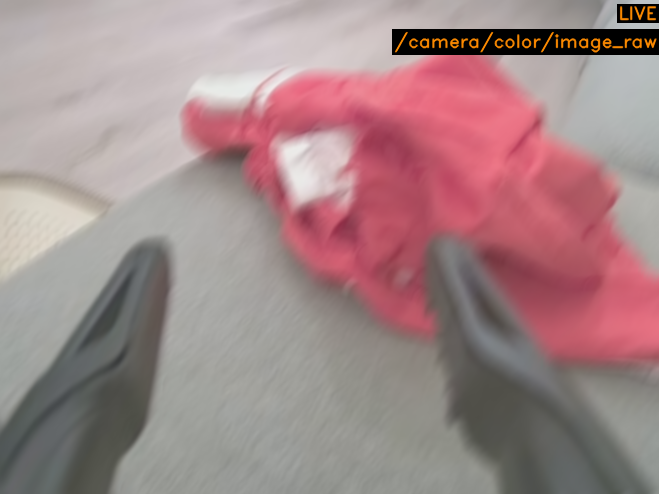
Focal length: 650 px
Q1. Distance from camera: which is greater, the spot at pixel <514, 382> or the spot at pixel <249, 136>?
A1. The spot at pixel <249, 136>.

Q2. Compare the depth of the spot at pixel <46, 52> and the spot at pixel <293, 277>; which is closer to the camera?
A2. The spot at pixel <293, 277>.

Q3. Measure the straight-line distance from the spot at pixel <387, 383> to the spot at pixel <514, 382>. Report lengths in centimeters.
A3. 19.5 centimeters.

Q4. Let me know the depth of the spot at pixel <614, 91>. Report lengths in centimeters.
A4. 81.8 centimeters.

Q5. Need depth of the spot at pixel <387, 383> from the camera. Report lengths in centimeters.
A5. 26.9 centimeters.

